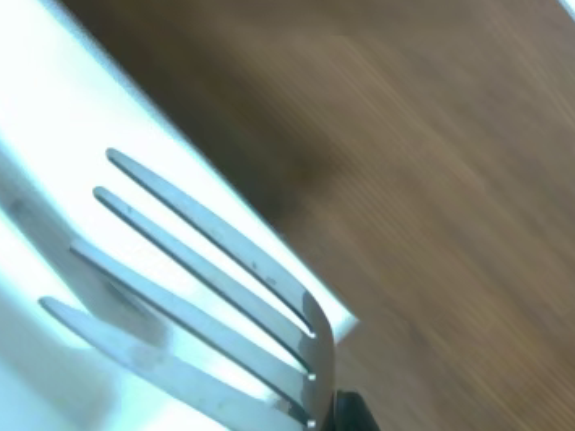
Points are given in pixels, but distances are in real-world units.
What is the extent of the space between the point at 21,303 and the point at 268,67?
0.422ft

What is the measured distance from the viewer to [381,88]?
216 millimetres

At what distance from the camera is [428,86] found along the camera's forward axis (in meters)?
0.22

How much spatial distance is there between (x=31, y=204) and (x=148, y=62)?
6.8cm

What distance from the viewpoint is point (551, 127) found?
22.8 cm

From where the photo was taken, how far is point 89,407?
0.20 meters

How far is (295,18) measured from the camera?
0.21 meters

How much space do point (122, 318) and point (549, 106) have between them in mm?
201

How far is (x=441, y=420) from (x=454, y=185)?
0.10 m

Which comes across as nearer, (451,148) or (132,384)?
(132,384)

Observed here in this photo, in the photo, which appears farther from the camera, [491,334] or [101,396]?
[491,334]

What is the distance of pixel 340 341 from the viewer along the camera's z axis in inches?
8.46

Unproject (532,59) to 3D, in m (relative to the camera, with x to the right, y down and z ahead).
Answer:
(0.109, -0.069, 0.226)

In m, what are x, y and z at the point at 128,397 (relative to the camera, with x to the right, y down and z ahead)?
(-0.057, 0.066, 0.194)

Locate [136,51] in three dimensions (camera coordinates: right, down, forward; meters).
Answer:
(-0.057, -0.063, 0.205)

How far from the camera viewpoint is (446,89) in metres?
0.22

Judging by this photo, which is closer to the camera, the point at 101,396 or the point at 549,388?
the point at 101,396

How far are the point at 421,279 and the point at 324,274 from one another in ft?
0.14

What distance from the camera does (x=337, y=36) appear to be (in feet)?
0.70

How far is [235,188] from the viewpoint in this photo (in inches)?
8.31

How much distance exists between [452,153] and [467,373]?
9.6cm
